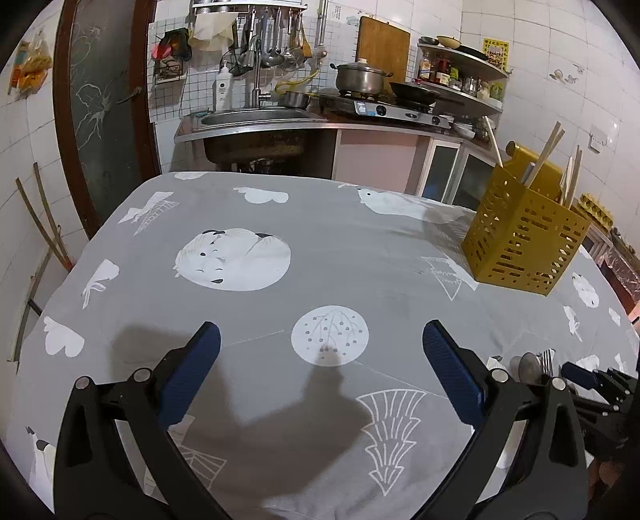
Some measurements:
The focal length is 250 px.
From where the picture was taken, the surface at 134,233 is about 242 mm away.
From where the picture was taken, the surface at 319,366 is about 166 mm away.
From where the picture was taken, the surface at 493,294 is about 237 mm away.
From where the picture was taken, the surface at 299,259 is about 250 mm away.
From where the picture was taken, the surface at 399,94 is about 1180 mm away.
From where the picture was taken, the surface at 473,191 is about 1314 mm away.
